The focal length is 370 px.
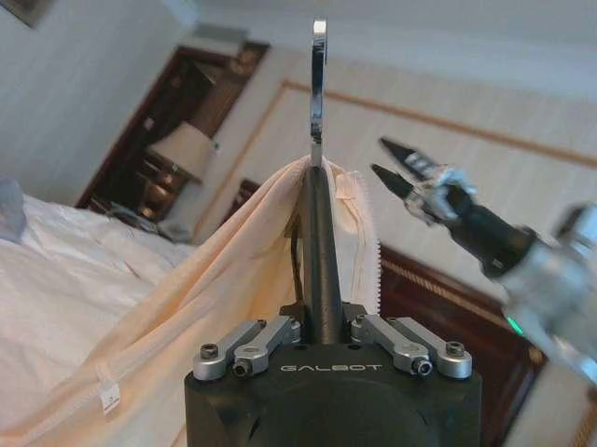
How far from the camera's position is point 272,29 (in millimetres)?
2990

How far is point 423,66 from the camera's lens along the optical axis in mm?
2254

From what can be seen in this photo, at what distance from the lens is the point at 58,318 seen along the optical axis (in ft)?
2.09

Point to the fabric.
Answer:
[233, 278]

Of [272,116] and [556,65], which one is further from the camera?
[272,116]

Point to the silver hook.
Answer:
(319, 88)

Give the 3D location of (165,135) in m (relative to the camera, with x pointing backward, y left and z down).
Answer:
(-3.651, 1.344, -0.934)

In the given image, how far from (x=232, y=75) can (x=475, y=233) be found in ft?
9.81

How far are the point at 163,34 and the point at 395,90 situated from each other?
241.7 centimetres

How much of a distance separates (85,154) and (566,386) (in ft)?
12.48

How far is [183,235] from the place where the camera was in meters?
2.41

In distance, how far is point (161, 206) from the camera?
260.0 centimetres

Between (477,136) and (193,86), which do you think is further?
(193,86)

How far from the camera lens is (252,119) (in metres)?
2.76

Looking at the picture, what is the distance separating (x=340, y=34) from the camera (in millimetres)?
2642

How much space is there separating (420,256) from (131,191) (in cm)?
286.1

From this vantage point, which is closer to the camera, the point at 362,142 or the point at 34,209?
the point at 34,209

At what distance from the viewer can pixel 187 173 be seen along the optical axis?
2.53 m

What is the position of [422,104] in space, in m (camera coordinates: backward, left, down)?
(-2.175, -0.722, -0.739)
